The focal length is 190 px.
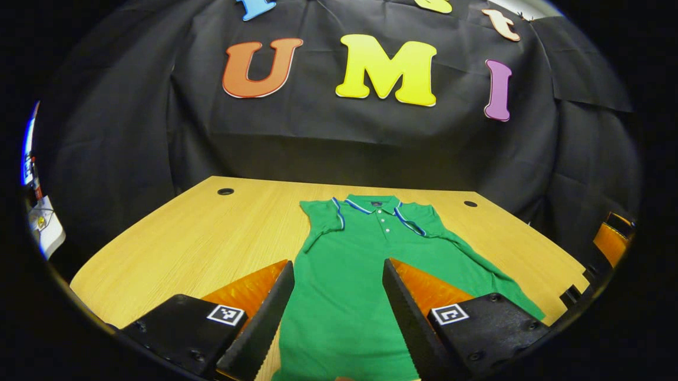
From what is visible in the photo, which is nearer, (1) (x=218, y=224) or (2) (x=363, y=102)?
(1) (x=218, y=224)

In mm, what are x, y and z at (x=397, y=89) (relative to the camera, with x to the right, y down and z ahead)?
(182, -363, 496)

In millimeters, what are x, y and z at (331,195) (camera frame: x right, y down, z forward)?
(-22, 17, 544)

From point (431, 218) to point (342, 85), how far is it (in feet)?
1.675

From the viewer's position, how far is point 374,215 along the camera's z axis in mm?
449

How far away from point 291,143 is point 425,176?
0.468 metres

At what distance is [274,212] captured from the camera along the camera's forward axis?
0.425m

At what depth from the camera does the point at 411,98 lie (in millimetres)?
502

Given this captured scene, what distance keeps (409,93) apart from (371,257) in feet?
1.785

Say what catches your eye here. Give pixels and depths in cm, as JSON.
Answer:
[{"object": "wooden table", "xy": [204, 237], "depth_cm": 29.5}, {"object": "small dark neck label", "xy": [376, 203], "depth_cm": 50.5}]

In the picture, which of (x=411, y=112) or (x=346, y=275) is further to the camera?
(x=411, y=112)

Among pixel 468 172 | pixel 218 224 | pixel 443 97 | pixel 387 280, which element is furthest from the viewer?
pixel 468 172

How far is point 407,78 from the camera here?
1.567ft

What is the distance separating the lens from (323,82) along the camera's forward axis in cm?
49.7

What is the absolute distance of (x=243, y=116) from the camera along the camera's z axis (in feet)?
1.711

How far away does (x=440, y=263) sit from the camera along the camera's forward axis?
0.282 metres

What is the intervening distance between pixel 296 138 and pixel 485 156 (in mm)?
700

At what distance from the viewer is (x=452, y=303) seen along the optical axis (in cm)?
7.2
